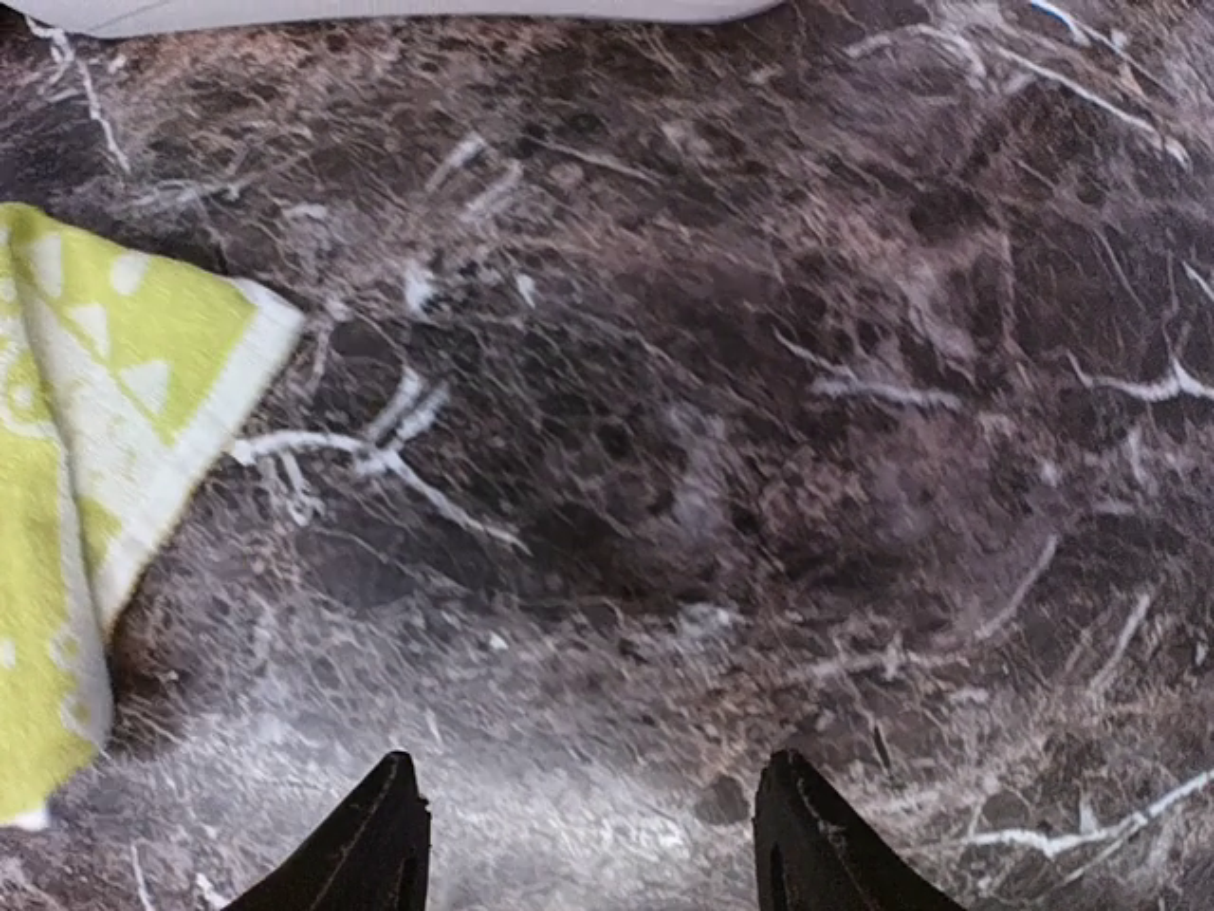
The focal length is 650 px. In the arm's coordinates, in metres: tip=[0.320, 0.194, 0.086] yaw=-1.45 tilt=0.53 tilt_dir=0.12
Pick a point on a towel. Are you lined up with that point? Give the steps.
Towel: pixel (137, 355)
Going straight down, the gripper lands at: (593, 674)
Gap right in the image: about -0.144 m
Gap up in the image: about 0.091 m
Image right, in the arm's axes = (cos(yaw), sin(yaw)) = (cos(-1.45), sin(-1.45)) = (0.121, -0.993)
Image up, in the arm's axes = (-sin(yaw), cos(yaw)) = (0.993, 0.121)
Move = gap right * image right + gap up * image up = -0.144 * (0.121, -0.993) + 0.091 * (0.993, 0.121) = (0.073, 0.154) m
Target = tip + move = (0.320, 0.194) + (0.073, 0.154) = (0.393, 0.348) m
Length of the move = sqrt(0.073^2 + 0.154^2) = 0.170 m
Lined up (within 0.02 m)? 0.170 >= 0.02, so no
